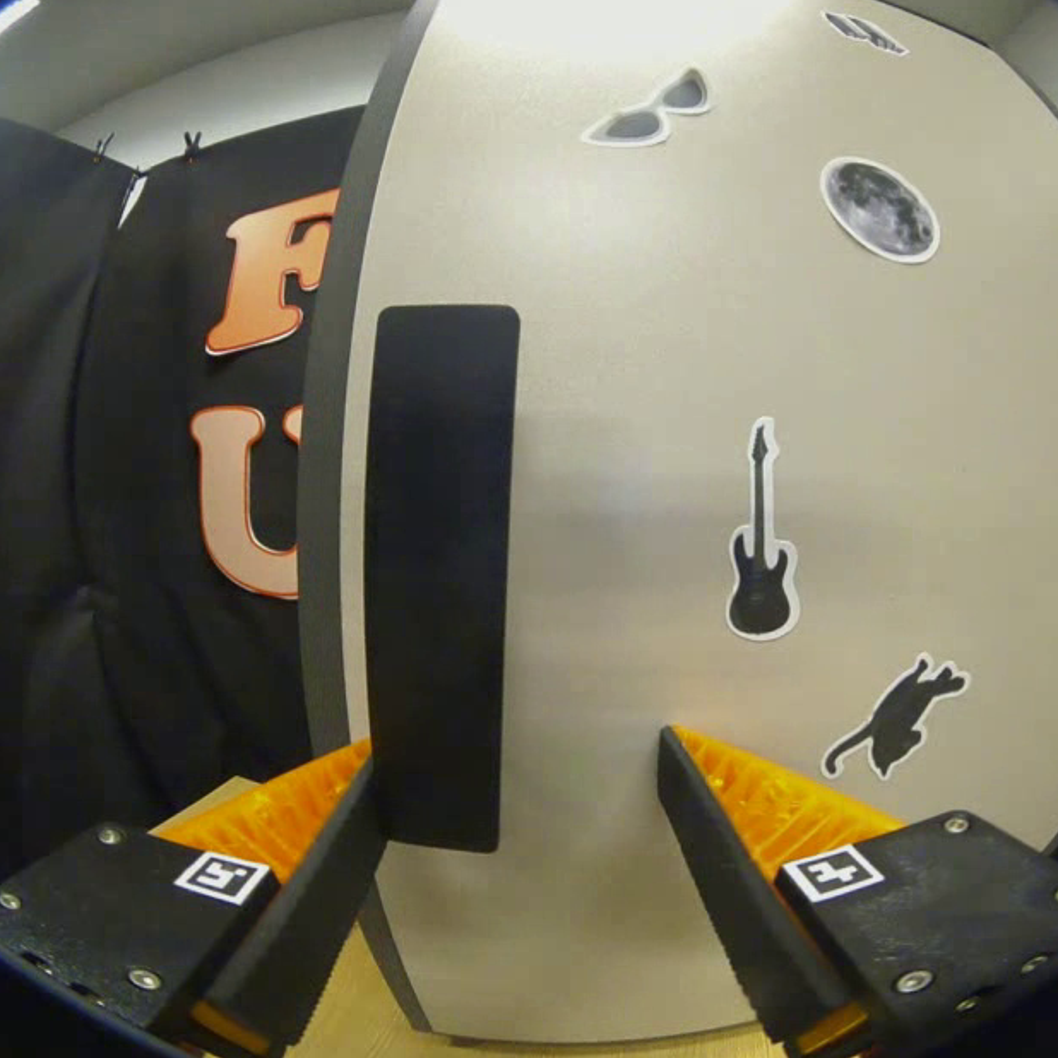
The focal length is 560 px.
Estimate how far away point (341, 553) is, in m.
0.15
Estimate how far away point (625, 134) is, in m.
0.14
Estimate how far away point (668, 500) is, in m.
0.14
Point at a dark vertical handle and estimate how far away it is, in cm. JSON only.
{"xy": [442, 363], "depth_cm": 10.8}
